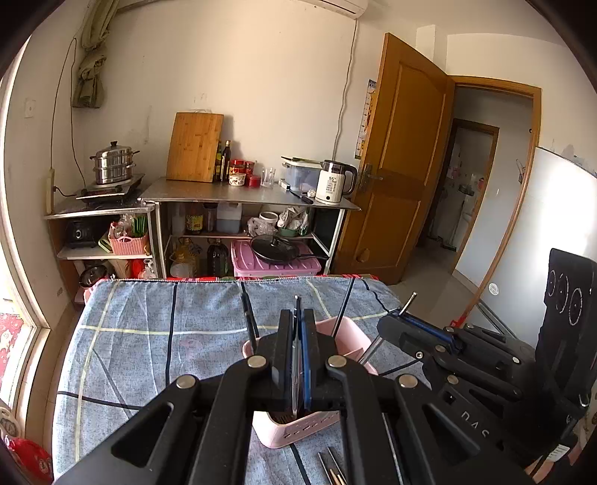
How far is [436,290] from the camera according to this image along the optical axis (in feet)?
6.707

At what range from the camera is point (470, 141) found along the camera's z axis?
2.203m

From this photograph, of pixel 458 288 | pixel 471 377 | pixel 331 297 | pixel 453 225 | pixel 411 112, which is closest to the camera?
pixel 471 377

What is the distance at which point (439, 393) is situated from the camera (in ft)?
0.266

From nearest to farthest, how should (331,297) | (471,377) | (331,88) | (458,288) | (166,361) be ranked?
(471,377) < (166,361) < (331,297) < (331,88) < (458,288)

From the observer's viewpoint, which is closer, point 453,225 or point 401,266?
point 401,266

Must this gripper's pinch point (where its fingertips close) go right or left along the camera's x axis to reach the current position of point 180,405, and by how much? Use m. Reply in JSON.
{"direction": "left", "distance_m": 0.036}

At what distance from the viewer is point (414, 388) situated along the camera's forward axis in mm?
61

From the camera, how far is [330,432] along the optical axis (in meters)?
0.257

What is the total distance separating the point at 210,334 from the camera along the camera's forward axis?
0.381 m

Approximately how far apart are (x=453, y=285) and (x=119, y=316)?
2.926 meters

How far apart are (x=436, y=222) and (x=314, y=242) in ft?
8.300

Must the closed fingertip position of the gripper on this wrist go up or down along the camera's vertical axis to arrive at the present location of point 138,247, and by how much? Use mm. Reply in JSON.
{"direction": "up", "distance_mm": 78}

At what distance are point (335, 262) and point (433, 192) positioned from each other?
39.71 inches

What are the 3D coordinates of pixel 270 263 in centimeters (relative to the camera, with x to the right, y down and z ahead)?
(-14.1, 4.3, 132.0)

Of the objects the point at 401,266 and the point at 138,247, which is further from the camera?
the point at 401,266

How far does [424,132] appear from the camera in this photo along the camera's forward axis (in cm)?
126.2

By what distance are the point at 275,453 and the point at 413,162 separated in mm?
1712

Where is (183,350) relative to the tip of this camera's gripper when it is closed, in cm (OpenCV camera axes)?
(-18.9, 12.4, 20.4)

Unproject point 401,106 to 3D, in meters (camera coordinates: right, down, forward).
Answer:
(0.682, -0.956, 1.120)

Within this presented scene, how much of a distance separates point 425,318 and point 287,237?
4.192 feet

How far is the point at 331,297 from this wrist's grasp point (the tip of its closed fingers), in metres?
0.427

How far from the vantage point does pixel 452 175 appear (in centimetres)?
274.5

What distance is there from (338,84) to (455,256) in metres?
2.413

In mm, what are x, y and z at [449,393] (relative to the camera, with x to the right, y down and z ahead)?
(74, 66, 77)

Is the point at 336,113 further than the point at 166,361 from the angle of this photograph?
Yes

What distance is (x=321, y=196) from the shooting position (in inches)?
48.44
